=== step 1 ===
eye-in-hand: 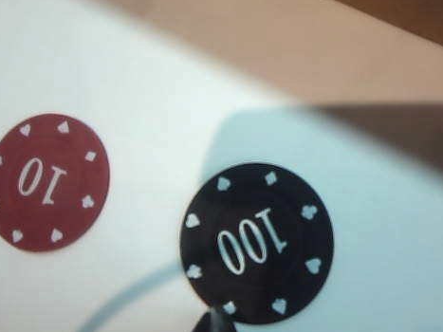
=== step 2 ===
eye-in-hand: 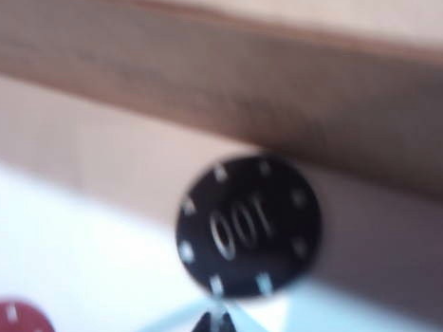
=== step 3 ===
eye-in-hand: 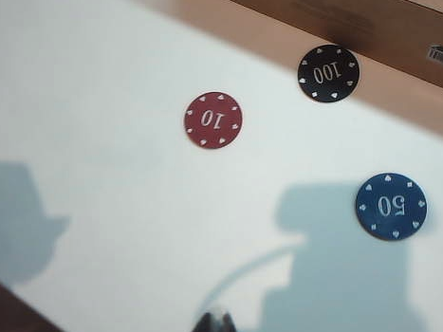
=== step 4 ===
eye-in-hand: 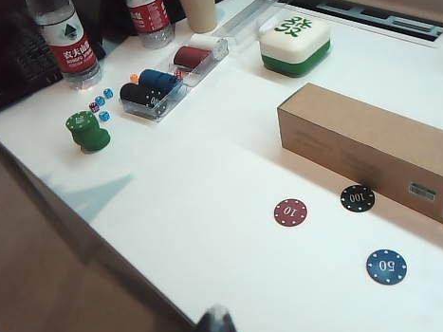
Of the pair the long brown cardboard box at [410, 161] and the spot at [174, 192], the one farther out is the spot at [174, 192].
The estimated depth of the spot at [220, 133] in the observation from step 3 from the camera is 28 cm.
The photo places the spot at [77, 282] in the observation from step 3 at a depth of 28 cm.
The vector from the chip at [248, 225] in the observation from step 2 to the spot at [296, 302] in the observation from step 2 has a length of 2 cm.
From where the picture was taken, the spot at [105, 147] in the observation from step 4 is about 65 cm away.
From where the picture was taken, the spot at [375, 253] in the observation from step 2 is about 10 cm away.
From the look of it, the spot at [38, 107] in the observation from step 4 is 77 cm from the camera.
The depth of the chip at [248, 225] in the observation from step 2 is 11 cm.
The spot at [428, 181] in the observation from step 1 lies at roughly 10 cm from the camera.
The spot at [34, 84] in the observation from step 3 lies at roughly 32 cm from the camera.
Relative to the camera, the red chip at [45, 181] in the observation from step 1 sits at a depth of 13 cm.
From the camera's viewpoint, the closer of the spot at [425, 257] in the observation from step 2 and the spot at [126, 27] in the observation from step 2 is the spot at [126, 27] in the observation from step 2.
